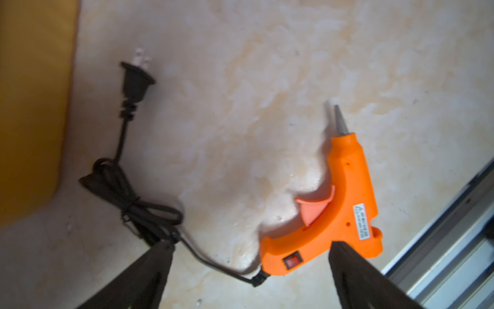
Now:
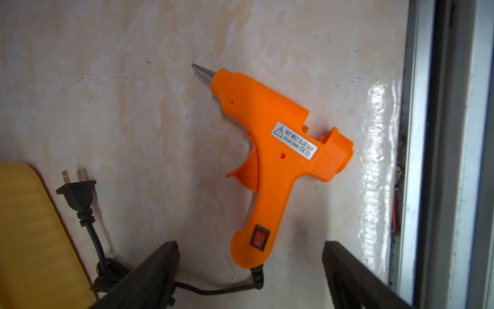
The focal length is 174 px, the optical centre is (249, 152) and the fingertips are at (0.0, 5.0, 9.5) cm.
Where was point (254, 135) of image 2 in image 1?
[342, 196]
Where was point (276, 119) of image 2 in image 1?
[363, 201]
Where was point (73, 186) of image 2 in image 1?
[142, 74]
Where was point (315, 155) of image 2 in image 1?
[365, 240]
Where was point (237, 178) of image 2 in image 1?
[296, 203]
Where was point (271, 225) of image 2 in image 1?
[306, 258]
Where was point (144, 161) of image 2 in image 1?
[225, 117]
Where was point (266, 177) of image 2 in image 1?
[329, 228]
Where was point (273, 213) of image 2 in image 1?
[313, 251]
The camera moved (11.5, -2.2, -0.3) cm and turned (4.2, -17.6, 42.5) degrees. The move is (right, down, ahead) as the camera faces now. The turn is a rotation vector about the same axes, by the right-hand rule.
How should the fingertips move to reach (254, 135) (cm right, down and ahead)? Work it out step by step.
Same point in image 1: (342, 196)
Lens distortion: small
Corrected for the turn = (342, 196) rotated by (-4.2, 17.6, -42.5) degrees = (437, 103)
Parallax in x = 437 - 254 = 183 px
Pixels from centre = 437 - 249 = 188 px
Depth = (focal length * move right - pixels from centre * move ahead) / parallax = (174 * 11.5 - 188 * (-0.3)) / 183 = (2001 - (-56.4)) / 183 = 2057.4 / 183 = 11.2 cm
Right of the camera = (x - centre x) * depth / focal length = (254 - 249) * 11.2 / 174 = 0.3 cm
Down from the camera = (y - centre y) * depth / focal length = (135 - 152) * 11.2 / 174 = -1.1 cm
Offset = (right, down, depth) - fingertips = (0.3, -1.1, 11.2) - (0.0, 5.0, 9.5) = (0.3, -6.1, 1.7) cm
Would the fingertips close on that exact spot? no
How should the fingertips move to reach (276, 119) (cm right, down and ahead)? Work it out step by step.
Same point in image 1: (363, 201)
Lens distortion: small
Corrected for the turn = (363, 201) rotated by (-4.2, 17.6, -42.5) degrees = (470, 87)
Parallax in x = 470 - 276 = 194 px
Pixels from centre = 470 - 249 = 221 px
Depth = (focal length * move right - pixels from centre * move ahead) / parallax = (174 * 11.5 - 221 * (-0.3)) / 194 = (2001 - (-66.3)) / 194 = 2067.3 / 194 = 10.7 cm
Right of the camera = (x - centre x) * depth / focal length = (276 - 249) * 10.7 / 174 = 1.7 cm
Down from the camera = (y - centre y) * depth / focal length = (119 - 152) * 10.7 / 174 = -2.0 cm
Offset = (right, down, depth) - fingertips = (1.7, -2.0, 10.7) - (0.0, 5.0, 9.5) = (1.7, -7.0, 1.2) cm
Would the fingertips close on that exact spot? no
